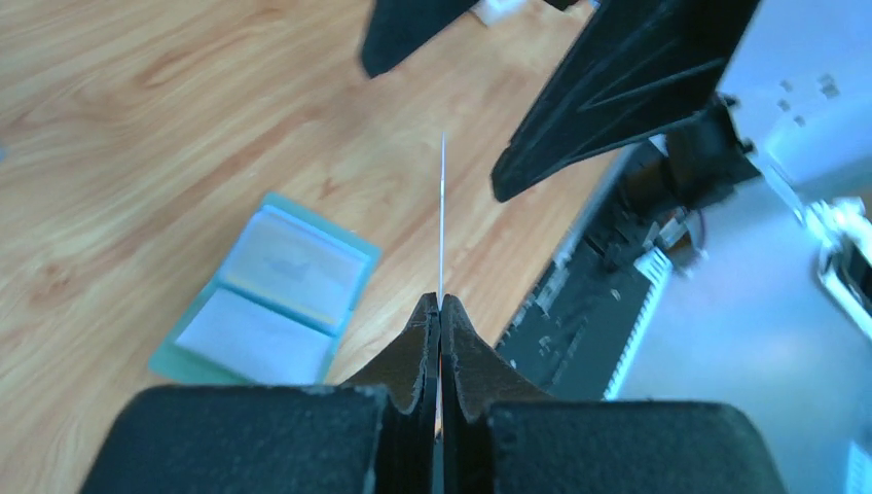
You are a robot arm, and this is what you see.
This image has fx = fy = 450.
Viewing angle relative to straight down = 30°
